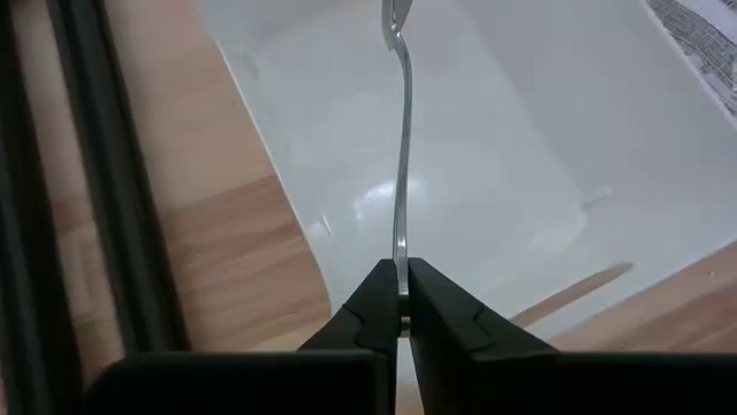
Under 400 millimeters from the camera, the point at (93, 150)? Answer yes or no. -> Yes
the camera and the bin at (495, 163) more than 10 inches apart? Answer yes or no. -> No
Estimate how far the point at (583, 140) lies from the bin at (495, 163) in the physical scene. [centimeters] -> Around 4.9 centimeters, point to point.
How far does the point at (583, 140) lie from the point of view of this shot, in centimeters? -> 19.7 centimeters.
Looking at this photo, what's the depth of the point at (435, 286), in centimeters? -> That's 8.5 centimeters.
